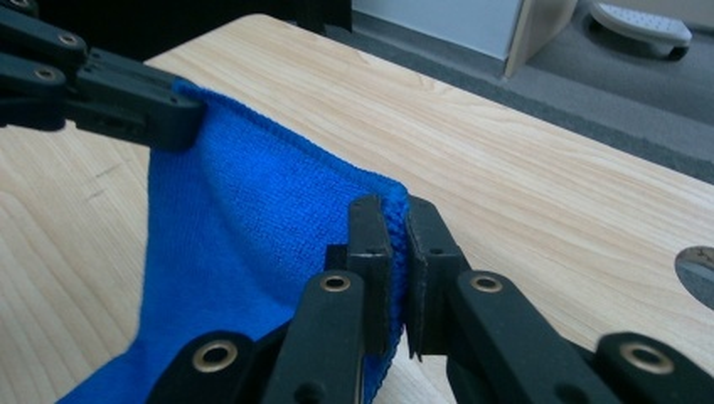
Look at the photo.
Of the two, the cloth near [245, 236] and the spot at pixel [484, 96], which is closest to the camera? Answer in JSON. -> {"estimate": "cloth near [245, 236]"}
